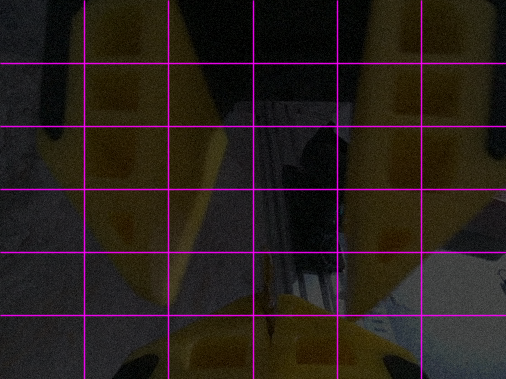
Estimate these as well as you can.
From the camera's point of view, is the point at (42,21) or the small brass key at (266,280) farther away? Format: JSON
{"value": "point at (42,21)"}
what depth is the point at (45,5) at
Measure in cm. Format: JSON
{"value_cm": 61.6}
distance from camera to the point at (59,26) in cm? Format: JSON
{"value_cm": 7.1}
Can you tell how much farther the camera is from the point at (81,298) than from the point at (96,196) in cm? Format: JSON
{"value_cm": 28.7}
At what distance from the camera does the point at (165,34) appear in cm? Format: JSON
{"value_cm": 6.9}
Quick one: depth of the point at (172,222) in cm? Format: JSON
{"value_cm": 7.4}
